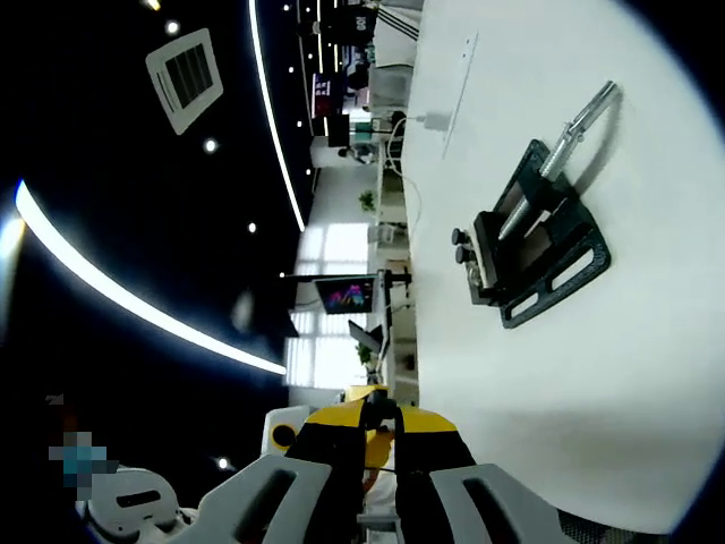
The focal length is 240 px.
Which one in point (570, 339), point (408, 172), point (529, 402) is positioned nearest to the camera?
point (570, 339)

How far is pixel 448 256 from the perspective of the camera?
0.463m

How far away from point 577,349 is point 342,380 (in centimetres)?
443.8

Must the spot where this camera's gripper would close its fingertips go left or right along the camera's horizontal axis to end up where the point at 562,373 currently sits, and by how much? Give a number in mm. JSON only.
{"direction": "right", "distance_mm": 148}

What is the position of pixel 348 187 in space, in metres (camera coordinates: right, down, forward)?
(-0.570, -2.216, 4.976)

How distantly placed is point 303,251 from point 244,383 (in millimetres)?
2727

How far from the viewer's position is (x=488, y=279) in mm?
207

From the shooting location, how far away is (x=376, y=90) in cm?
153.9

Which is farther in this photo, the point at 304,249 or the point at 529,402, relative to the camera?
the point at 304,249

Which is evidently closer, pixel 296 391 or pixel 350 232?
pixel 296 391

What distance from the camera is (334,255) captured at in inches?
181.98

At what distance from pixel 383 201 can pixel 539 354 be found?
3988 mm

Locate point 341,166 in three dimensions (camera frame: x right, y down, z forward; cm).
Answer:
(-71.1, -265.7, 474.1)

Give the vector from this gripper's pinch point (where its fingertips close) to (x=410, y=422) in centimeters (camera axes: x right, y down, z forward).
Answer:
(1.0, -0.9, -4.2)

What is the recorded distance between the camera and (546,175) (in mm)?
119

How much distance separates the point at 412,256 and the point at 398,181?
3650 mm

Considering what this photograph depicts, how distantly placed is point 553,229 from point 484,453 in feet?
0.941

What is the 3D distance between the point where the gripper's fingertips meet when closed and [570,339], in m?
0.151

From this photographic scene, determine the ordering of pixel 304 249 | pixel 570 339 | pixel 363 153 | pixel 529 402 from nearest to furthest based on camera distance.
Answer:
pixel 570 339
pixel 529 402
pixel 363 153
pixel 304 249

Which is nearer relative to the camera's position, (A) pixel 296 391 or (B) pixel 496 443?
(B) pixel 496 443

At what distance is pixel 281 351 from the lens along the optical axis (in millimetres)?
4223

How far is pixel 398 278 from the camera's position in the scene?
105.6 cm

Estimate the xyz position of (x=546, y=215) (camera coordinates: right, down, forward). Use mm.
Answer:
(156, -65, 170)

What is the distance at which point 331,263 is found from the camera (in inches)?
180.65

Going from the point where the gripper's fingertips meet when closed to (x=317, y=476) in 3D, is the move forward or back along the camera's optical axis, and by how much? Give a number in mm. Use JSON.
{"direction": "back", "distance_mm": 79}

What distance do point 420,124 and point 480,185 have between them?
50.9cm

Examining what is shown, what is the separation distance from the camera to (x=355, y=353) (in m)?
4.367
